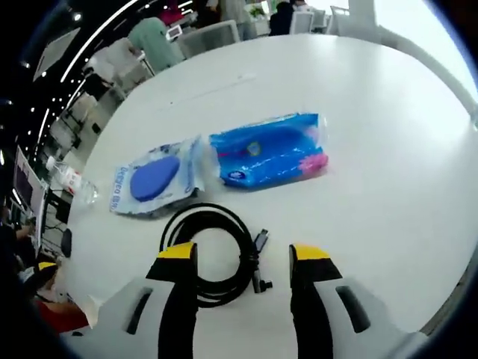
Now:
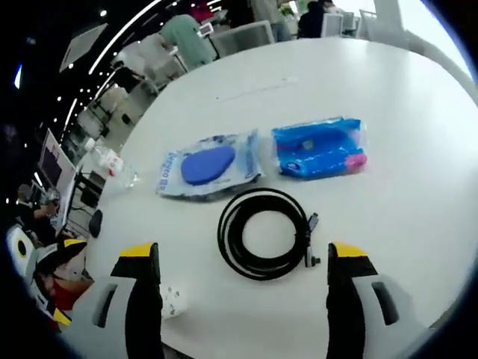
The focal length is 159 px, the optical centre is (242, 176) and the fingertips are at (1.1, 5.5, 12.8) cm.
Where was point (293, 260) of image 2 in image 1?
[240, 285]
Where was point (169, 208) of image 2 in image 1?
[123, 226]
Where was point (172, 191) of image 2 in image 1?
[123, 209]
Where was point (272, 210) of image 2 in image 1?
[215, 227]
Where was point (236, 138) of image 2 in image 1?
[180, 147]
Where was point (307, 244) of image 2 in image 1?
[254, 267]
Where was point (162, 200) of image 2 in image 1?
[117, 217]
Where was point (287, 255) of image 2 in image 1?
[234, 278]
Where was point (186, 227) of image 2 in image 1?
[137, 247]
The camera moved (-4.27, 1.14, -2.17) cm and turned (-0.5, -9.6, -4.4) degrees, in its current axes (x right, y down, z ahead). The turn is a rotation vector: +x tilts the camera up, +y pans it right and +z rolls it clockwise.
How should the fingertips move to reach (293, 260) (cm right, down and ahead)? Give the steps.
Same point in image 1: (240, 285)
Lens distortion: too large to triangulate
Estimated depth ≈ 14.1 cm
Right of the camera ≈ 5.3 cm
Down from the camera ≈ 8.6 cm
From the fingertips = (right, down, depth) - fingertips = (5.3, 8.6, 14.1) - (1.1, 5.5, 12.8) = (4.2, 3.1, 1.3) cm
Between the fingers? no
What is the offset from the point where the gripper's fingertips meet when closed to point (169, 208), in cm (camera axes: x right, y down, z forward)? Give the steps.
Same point in image 1: (123, 226)
Lens distortion: too large to triangulate
Estimated depth ≈ 25.9 cm
Right of the camera ≈ -13.0 cm
Down from the camera ≈ 5.6 cm
From the fingertips = (right, down, depth) - fingertips = (-13.0, 5.6, 25.9) - (1.1, 5.5, 12.8) = (-14.1, 0.1, 13.1) cm
Between the fingers? no
